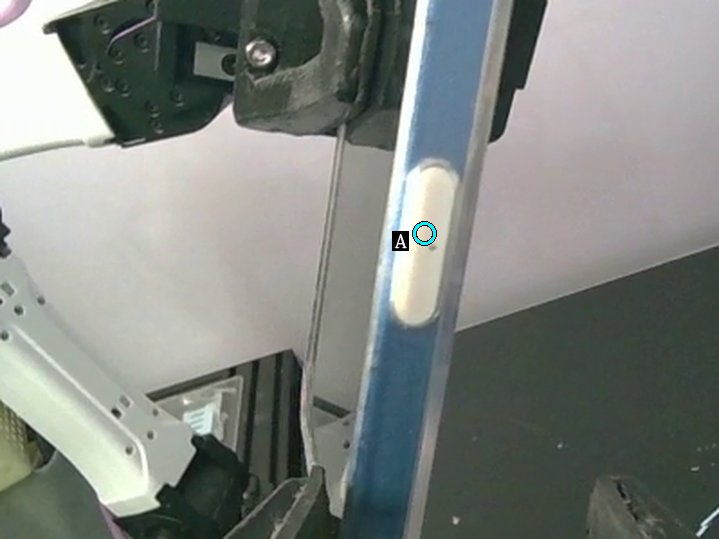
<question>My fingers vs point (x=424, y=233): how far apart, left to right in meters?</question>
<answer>0.005 m to the left</answer>
